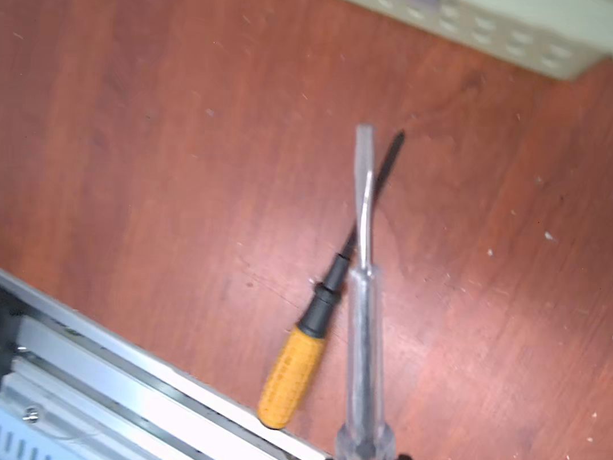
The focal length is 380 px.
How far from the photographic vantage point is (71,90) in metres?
0.25

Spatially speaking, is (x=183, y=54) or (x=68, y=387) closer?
(x=183, y=54)

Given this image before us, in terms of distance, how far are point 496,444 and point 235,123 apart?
21.2 centimetres

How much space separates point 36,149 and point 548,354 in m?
0.31

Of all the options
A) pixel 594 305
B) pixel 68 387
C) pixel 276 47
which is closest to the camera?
pixel 594 305

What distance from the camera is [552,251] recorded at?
0.551ft

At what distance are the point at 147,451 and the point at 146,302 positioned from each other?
9.5 cm

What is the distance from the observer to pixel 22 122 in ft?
0.87

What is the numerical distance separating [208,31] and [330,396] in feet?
0.64

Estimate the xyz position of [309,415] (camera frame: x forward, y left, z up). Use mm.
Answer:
(219, -2, -101)

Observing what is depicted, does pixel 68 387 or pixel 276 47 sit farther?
pixel 68 387

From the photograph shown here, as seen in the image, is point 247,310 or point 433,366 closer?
point 433,366

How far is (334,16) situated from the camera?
196 mm

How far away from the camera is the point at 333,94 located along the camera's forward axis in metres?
0.20

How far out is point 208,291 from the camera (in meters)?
0.23

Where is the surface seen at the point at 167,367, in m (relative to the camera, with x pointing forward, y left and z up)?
(0.249, 0.083, -0.080)

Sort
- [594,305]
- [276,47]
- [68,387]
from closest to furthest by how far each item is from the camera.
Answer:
[594,305] → [276,47] → [68,387]

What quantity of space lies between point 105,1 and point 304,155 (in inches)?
5.35

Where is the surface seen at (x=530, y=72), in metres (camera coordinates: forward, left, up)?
(0.167, -0.103, 0.067)

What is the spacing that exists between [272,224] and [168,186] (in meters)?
0.06

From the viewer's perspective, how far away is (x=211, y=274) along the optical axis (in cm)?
23.2

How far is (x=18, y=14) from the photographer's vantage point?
260mm

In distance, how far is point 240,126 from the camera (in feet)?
0.72
